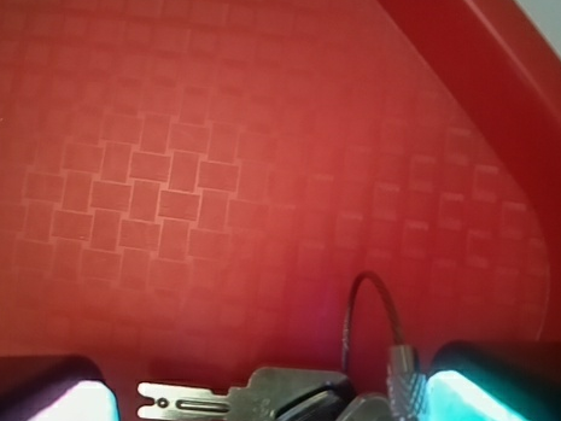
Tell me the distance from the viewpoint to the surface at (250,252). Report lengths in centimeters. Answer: About 10.3 cm.
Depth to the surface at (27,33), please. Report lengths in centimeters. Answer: 10.7 cm, roughly.
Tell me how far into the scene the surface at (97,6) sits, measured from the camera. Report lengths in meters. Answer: The depth is 0.109 m.
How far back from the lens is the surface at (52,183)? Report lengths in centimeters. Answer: Looks like 10.2 cm.
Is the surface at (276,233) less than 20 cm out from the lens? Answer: yes
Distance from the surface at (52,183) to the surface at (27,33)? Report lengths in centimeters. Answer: It comes to 4.5 cm.
